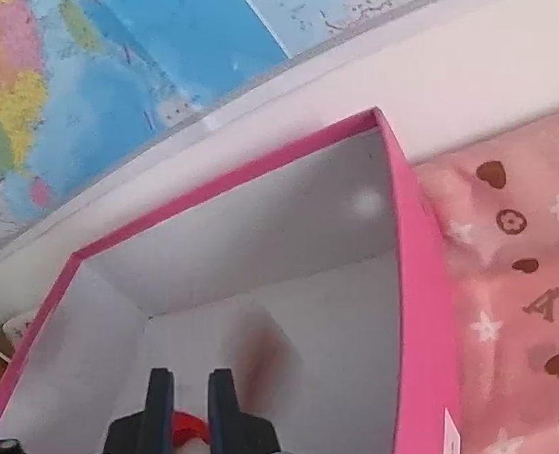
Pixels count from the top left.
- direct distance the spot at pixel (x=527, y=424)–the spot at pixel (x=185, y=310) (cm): 30
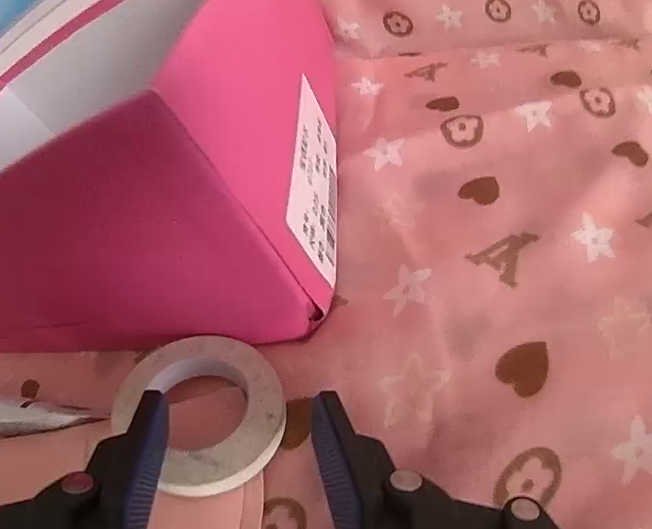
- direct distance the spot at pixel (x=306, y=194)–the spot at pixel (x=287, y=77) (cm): 4
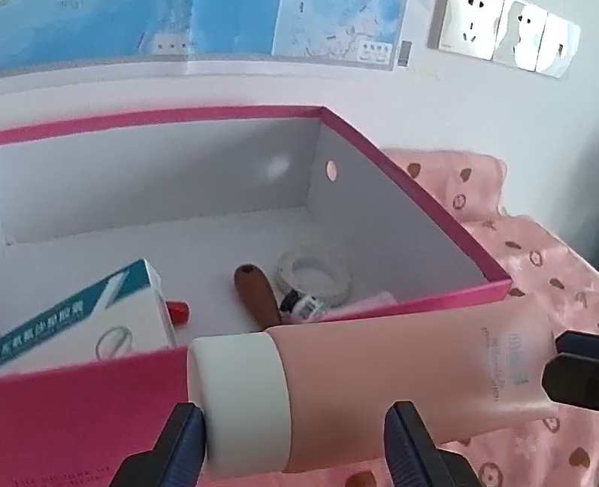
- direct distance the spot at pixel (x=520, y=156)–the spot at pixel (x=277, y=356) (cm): 59
